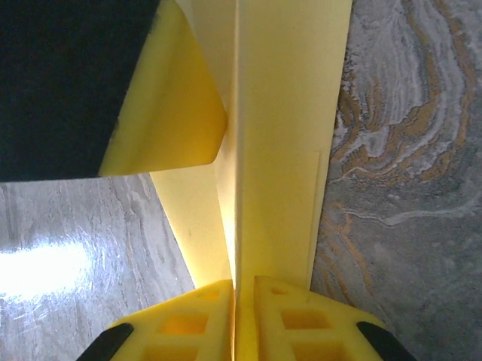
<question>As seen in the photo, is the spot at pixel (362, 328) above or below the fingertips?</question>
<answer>below</answer>
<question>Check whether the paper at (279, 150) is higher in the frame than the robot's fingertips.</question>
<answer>yes</answer>
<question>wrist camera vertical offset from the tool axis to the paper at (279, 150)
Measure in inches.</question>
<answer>up: 1.6</answer>
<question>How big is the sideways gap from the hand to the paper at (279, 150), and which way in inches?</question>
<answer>right: 0.4</answer>
